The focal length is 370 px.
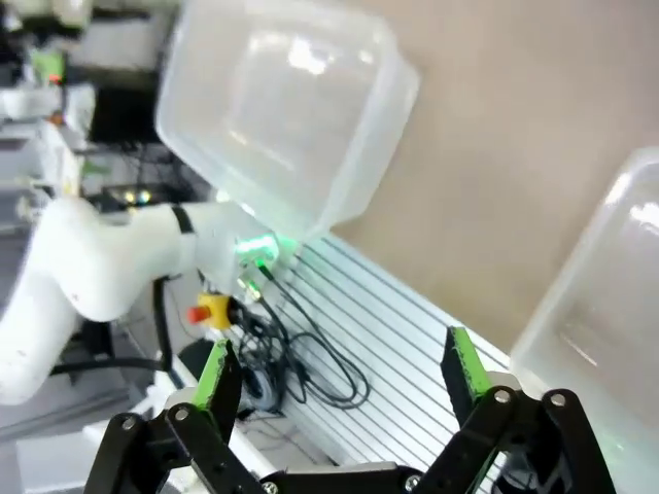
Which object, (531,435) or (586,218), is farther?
(586,218)

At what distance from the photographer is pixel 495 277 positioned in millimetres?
331

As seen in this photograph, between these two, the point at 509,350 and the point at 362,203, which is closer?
the point at 509,350

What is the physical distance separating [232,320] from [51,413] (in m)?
2.305

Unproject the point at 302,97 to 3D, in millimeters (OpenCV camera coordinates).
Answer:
(-35, -197, 438)

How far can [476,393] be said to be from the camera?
0.099 metres

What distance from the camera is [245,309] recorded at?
29.55 inches

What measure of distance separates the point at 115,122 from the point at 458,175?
1589mm

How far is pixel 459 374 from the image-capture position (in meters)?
0.113

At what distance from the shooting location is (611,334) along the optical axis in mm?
265

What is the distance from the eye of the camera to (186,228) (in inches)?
22.27

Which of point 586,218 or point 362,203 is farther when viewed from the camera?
point 362,203

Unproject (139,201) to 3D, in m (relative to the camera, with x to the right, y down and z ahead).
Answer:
(-1.255, -0.352, 2.227)

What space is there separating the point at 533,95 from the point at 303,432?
2.445 ft

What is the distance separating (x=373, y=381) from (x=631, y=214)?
1.585 ft

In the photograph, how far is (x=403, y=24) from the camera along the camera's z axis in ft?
1.120

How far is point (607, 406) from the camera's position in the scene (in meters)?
0.268
